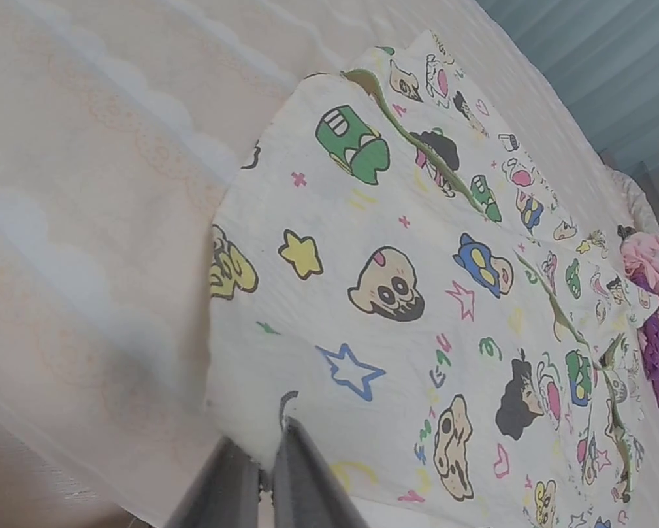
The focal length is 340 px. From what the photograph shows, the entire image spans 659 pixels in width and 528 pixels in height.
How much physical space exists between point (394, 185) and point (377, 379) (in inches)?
4.50

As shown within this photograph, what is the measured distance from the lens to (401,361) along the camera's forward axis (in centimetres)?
14.0

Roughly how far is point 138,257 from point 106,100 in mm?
74

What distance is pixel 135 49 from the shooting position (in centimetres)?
13.0

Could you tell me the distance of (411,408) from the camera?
134mm

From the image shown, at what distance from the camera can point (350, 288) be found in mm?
144

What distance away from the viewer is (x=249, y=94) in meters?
0.163

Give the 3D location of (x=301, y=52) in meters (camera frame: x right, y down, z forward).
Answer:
(-0.015, -0.145, 0.208)

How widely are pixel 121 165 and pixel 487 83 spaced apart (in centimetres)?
55.3

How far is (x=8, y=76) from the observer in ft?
0.289

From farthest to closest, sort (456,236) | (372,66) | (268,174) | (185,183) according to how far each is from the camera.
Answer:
(372,66), (456,236), (268,174), (185,183)

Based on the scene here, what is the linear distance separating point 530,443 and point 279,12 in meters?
0.352

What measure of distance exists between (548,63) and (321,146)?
5.499 ft

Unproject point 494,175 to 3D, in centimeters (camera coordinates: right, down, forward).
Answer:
(14.9, -7.7, 29.0)

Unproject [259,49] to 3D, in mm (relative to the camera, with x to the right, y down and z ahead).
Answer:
(-39, -133, 183)

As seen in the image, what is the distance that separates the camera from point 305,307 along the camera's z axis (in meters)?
0.126

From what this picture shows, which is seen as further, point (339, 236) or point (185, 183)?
point (339, 236)

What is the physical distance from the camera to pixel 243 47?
0.176m

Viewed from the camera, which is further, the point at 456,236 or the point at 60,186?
the point at 456,236

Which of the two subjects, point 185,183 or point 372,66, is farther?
point 372,66

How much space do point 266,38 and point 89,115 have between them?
13.6 centimetres

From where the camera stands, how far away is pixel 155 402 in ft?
0.305

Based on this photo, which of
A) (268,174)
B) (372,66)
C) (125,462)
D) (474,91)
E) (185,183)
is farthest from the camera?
(474,91)
